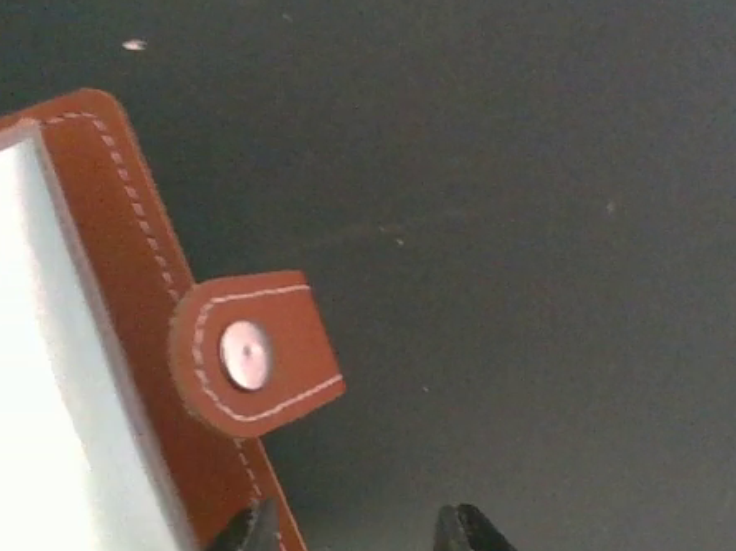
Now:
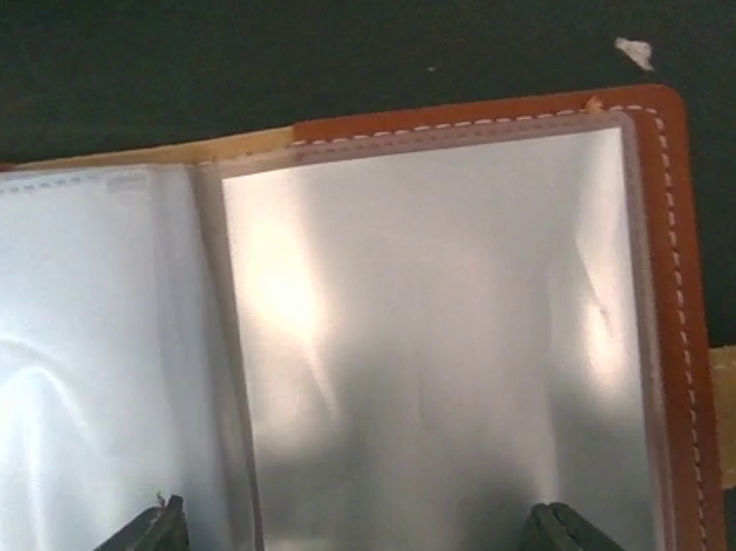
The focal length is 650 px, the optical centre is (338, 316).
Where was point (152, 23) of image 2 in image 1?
out of view
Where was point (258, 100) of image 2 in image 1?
out of view
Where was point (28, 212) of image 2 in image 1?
out of view
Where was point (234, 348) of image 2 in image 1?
out of view
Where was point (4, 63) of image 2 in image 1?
out of view
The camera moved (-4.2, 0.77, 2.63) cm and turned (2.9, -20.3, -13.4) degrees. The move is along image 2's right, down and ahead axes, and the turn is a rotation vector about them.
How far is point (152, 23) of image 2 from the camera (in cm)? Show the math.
Same point in image 1: out of view, so can't triangulate
Depth ≈ 10.4 cm
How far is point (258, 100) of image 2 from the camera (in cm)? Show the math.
Same point in image 1: out of view, so can't triangulate
Depth ≈ 10.4 cm
